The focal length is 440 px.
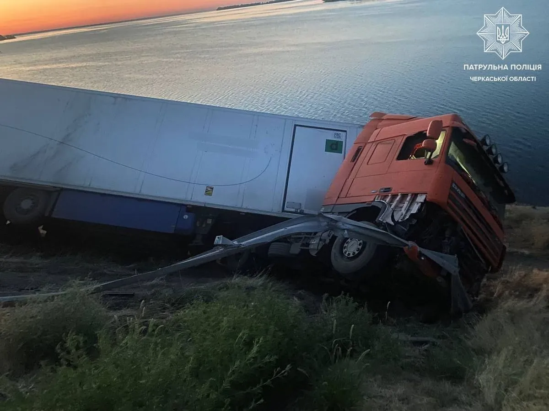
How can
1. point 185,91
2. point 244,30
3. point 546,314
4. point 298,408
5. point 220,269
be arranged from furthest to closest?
1. point 244,30
2. point 185,91
3. point 220,269
4. point 546,314
5. point 298,408

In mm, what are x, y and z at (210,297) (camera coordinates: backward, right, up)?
(-5578, -814, -1161)

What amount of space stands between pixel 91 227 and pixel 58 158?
1611 millimetres

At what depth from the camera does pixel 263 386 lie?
331 cm

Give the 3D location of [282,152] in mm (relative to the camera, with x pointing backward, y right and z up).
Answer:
(-8844, 161, 1061)

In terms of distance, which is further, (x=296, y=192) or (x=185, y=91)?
(x=185, y=91)

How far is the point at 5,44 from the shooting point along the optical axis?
30.7m

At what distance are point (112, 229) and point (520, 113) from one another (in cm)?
1553

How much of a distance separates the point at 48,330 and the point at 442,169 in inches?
186

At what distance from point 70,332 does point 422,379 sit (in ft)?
9.77

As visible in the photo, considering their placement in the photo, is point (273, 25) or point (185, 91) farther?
point (273, 25)

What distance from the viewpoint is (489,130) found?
15.9m

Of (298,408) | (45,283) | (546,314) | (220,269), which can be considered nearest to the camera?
(298,408)

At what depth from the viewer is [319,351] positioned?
12.4ft

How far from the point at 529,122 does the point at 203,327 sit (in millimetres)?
16828

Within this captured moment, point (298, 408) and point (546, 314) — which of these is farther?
point (546, 314)

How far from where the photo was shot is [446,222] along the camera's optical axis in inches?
221

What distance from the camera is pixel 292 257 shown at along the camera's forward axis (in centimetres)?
684

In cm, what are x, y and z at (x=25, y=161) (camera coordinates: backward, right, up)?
(-888, -502, 88)

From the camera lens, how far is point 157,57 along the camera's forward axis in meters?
26.1

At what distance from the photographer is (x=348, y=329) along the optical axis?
430cm

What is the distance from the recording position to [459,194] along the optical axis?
18.5ft

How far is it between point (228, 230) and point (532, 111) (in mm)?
14040
